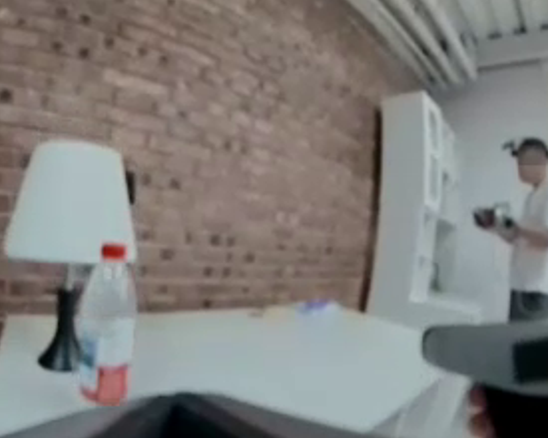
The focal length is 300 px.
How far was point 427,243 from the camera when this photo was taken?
69.69 inches

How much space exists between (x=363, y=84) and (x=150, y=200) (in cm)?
151.5

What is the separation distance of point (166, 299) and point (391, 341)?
0.703 m

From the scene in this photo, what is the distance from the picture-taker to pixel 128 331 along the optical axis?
29.6cm

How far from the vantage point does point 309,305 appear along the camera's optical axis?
1135 millimetres

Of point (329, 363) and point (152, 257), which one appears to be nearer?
point (329, 363)

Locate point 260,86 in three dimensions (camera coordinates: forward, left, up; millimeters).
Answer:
(1193, 36, 533)

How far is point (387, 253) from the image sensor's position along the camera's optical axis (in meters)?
1.732

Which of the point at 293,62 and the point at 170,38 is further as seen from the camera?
the point at 293,62

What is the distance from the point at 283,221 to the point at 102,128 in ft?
2.631

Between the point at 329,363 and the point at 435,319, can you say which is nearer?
the point at 329,363

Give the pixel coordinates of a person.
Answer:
(535, 227)

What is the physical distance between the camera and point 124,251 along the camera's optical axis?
0.302 metres

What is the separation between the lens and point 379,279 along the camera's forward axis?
5.713 feet

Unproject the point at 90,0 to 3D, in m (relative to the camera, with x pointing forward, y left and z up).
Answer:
(0.702, 0.499, 0.698)

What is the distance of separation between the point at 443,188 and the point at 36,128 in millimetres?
1866

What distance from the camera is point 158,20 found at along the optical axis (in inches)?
34.23

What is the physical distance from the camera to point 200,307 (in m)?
0.997
